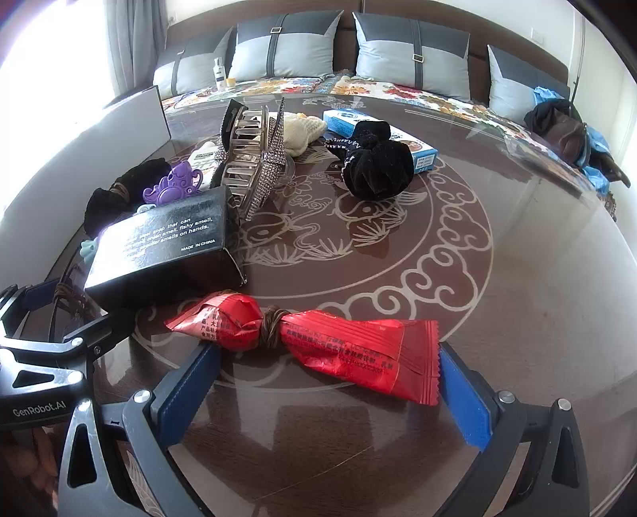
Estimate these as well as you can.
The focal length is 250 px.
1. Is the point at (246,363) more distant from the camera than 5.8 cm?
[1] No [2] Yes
[2] Yes
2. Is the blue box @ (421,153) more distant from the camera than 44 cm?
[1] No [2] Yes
[1] No
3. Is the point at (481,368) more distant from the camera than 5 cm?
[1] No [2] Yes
[2] Yes
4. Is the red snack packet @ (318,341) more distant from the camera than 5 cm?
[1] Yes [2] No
[1] Yes
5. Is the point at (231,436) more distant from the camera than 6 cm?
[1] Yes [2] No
[1] Yes
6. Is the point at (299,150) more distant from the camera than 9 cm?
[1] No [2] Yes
[2] Yes
